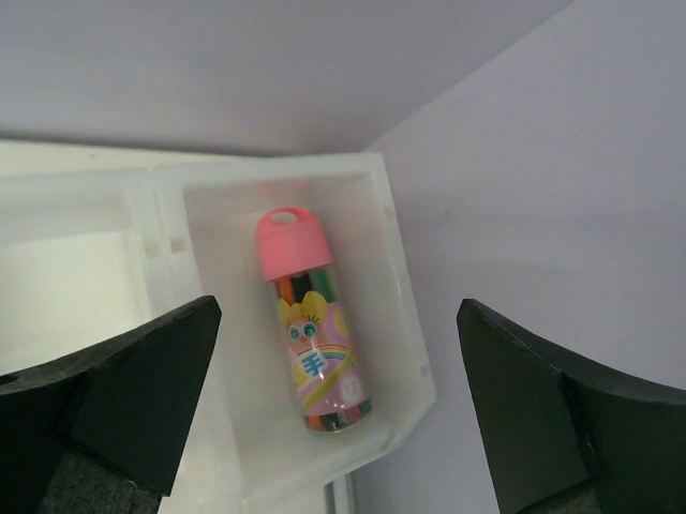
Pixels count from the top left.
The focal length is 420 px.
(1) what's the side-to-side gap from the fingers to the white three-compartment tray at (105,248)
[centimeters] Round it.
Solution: 13 centimeters to the left
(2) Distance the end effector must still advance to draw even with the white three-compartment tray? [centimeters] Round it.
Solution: 6 centimeters
